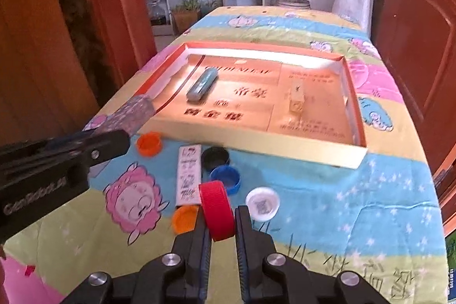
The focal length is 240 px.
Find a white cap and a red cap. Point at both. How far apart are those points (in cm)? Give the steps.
White cap: pixel (262, 201), depth: about 21.5 cm
Red cap: pixel (215, 201), depth: about 9.9 cm
Gap in the image plane: about 4.6 cm
Depth gap = 21.5 - 9.9 = 11.6 cm
Total distance = sqrt(gap in the image plane^2 + depth gap^2) = sqrt(4.6^2 + 11.6^2) = 12.5 cm
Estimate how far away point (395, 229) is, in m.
0.183
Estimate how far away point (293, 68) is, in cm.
38.5
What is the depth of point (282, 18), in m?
0.597
